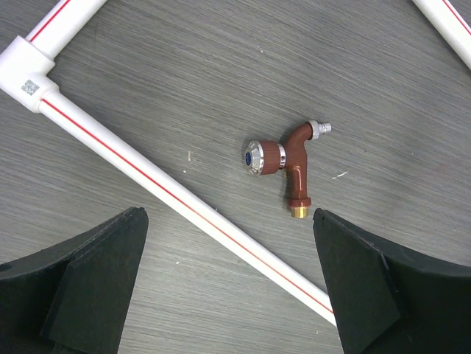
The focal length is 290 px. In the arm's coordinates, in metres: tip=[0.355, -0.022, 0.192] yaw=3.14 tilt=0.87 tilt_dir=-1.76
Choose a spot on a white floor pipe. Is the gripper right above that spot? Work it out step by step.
White floor pipe: pixel (440, 12)
Going straight down, the gripper lands at: (195, 190)
Gap right in the image ≈ 0.298 m
Gap up in the image ≈ 0.217 m
Image right, in the arm's axes = (cos(yaw), sin(yaw)) = (cos(3.14), sin(3.14)) = (-1.000, 0.002)
Image up, in the arm's axes = (-sin(yaw), cos(yaw)) = (-0.002, -1.000)
Move = gap right · image right + gap up · image up = 0.298 · (-1.000, 0.002) + 0.217 · (-0.002, -1.000) = (-0.298, -0.216) m
Goal = tip + move = (0.355, -0.022) + (-0.298, -0.216) = (0.057, -0.238) m
Length of the move = √((-0.298)² + (-0.216)²) = 0.368 m
Lined up (within 0.02 m)? 0.368 ≥ 0.02, so no
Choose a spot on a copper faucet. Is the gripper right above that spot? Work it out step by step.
Copper faucet: pixel (267, 158)
Going straight down, the gripper lands at: (195, 190)
Gap right in the image ≈ 0.070 m
Gap up in the image ≈ 0.035 m
Image right, in the arm's axes = (cos(yaw), sin(yaw)) = (cos(3.14), sin(3.14)) = (-1.000, 0.002)
Image up, in the arm's axes = (-sin(yaw), cos(yaw)) = (-0.002, -1.000)
Move = gap right · image right + gap up · image up = 0.070 · (-1.000, 0.002) + 0.035 · (-0.002, -1.000) = (-0.070, -0.035) m
Goal = tip + move = (0.355, -0.022) + (-0.070, -0.035) = (0.285, -0.057) m
Length of the move = √((-0.070)² + (-0.035)²) = 0.078 m
Lined up (within 0.02 m)? 0.078 ≥ 0.02, so no
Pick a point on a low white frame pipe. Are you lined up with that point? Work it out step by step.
Low white frame pipe: pixel (26, 62)
Going straight down, the gripper lands at: (195, 190)
Gap right in the image ≈ -0.151 m
Gap up in the image ≈ 0.117 m
Image right, in the arm's axes = (cos(yaw), sin(yaw)) = (cos(3.14), sin(3.14)) = (-1.000, 0.002)
Image up, in the arm's axes = (-sin(yaw), cos(yaw)) = (-0.002, -1.000)
Move = gap right · image right + gap up · image up = -0.151 · (-1.000, 0.002) + 0.117 · (-0.002, -1.000) = (0.151, -0.117) m
Goal = tip + move = (0.355, -0.022) + (0.151, -0.117) = (0.506, -0.139) m
Length of the move = √(0.151² + (-0.117)²) = 0.191 m
Lined up (within 0.02 m)? 0.191 ≥ 0.02, so no
